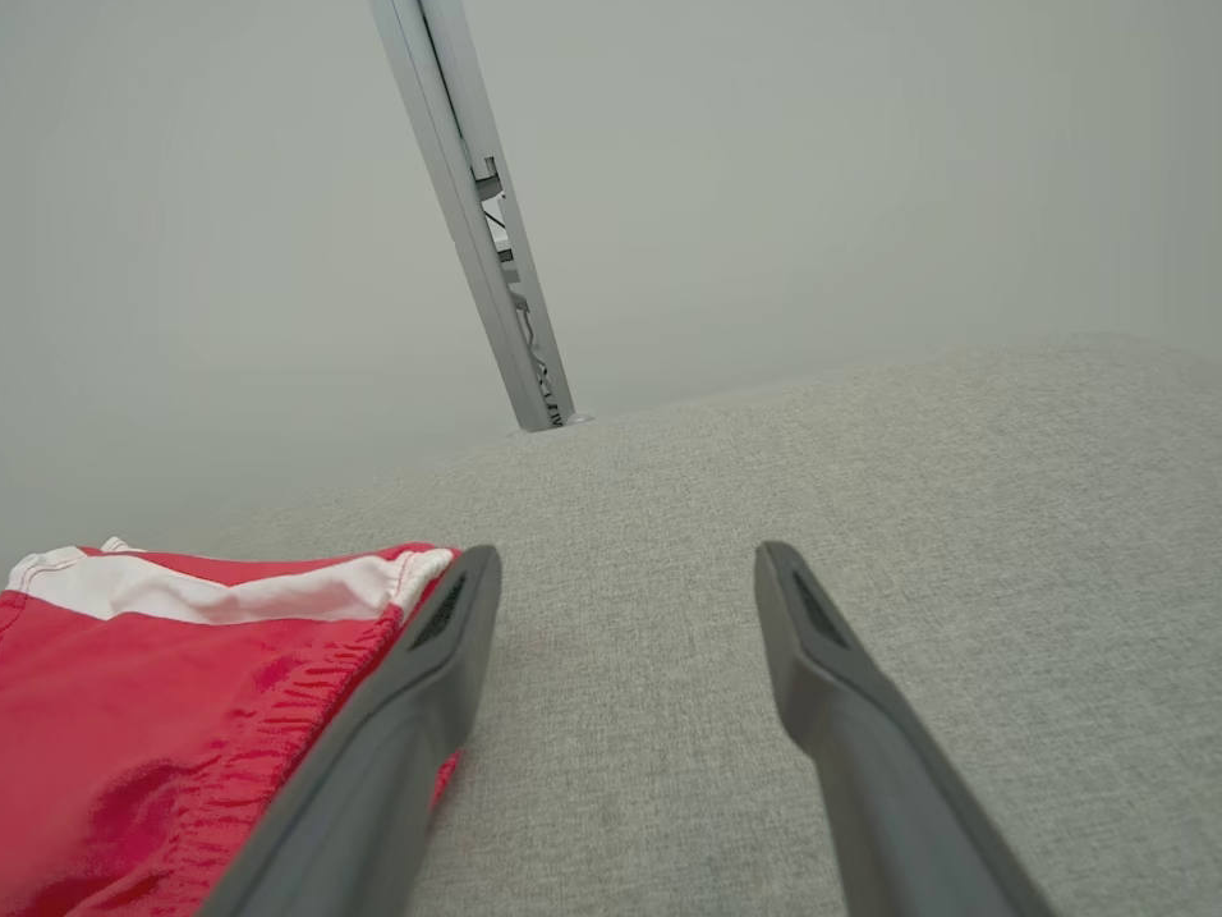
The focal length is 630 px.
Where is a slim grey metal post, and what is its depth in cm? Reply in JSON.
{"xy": [478, 214], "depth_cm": 58.9}
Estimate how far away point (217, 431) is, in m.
0.675
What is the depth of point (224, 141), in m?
0.538
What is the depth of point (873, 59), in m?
0.528
